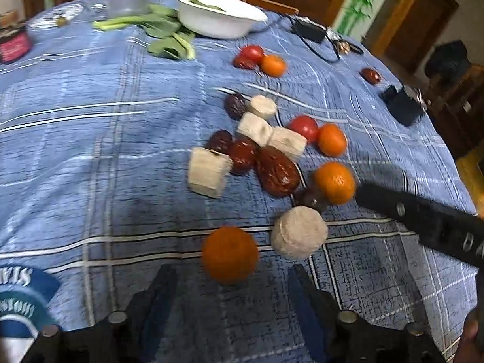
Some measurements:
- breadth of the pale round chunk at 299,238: 3.9 centimetres
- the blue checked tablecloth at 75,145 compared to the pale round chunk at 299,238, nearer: the pale round chunk
